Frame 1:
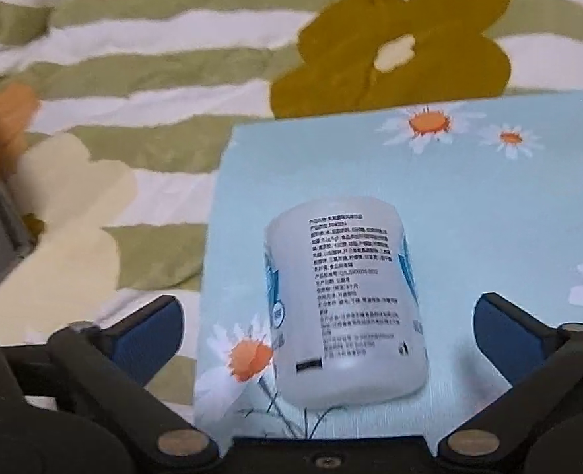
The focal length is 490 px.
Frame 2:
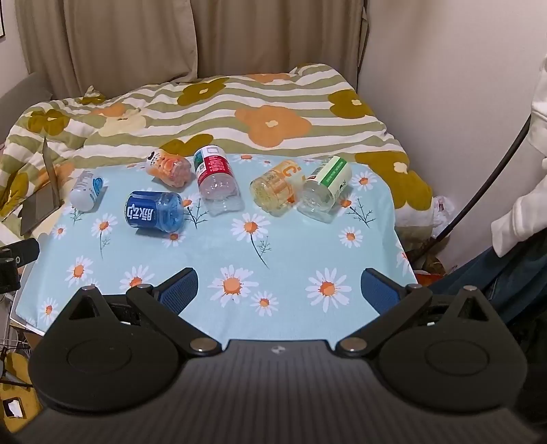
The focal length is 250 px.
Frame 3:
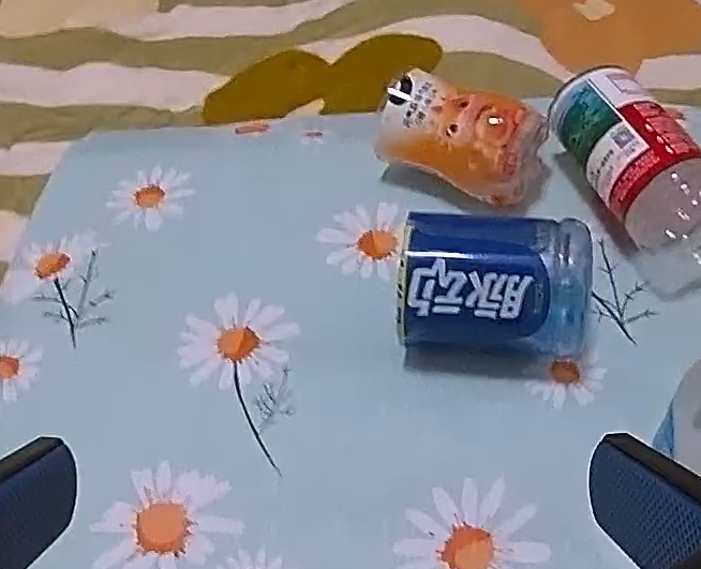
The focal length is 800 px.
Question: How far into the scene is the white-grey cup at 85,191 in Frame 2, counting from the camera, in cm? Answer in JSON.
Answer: {"estimate_cm": 39.6}

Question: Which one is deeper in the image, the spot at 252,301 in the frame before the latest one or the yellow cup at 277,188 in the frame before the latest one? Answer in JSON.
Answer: {"estimate": "yellow cup at 277,188 in the frame before the latest one"}

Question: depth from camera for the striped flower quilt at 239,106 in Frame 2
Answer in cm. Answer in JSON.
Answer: {"estimate_cm": 96.5}

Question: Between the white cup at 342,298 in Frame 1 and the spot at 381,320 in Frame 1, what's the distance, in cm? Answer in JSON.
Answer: {"estimate_cm": 1.6}

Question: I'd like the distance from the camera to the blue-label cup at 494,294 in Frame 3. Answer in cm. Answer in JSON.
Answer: {"estimate_cm": 34.0}

